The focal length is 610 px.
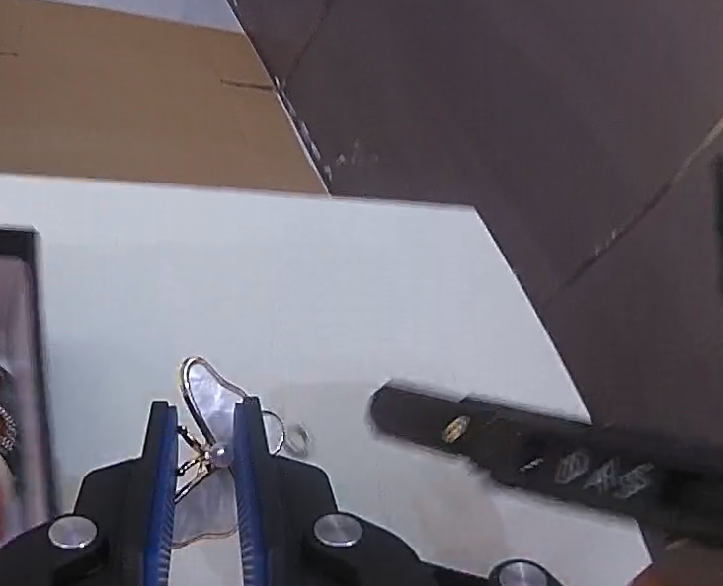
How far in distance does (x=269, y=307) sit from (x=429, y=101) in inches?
29.60

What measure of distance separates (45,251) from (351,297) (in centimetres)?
15.8

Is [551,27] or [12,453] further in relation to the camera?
[551,27]

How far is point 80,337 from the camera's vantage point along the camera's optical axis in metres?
0.222

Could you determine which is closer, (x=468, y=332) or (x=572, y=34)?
(x=468, y=332)

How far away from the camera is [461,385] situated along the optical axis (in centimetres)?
33.0

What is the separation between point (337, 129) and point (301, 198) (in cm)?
82.6

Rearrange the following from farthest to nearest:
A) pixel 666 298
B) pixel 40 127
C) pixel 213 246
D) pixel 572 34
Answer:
1. pixel 40 127
2. pixel 572 34
3. pixel 666 298
4. pixel 213 246

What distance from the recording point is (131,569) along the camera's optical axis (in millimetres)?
67

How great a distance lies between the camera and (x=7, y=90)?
2.848ft

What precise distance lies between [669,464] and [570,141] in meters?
0.712

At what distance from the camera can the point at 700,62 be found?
605mm

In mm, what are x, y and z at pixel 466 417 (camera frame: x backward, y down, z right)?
(-169, 35, 31)

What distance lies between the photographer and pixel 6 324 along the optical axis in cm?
18.8

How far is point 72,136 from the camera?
0.889 metres

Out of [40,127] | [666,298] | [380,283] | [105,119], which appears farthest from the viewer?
[105,119]

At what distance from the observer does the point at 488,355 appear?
0.357 metres

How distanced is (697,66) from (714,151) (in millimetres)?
101

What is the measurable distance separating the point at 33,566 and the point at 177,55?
128.8 cm

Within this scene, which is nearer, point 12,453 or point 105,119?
point 12,453

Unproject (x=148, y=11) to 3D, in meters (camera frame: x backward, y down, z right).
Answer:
(-1.238, -0.659, -0.467)

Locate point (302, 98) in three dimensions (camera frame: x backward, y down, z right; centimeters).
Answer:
(-122.0, -40.5, -11.2)

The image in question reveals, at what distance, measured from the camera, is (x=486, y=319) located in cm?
37.7
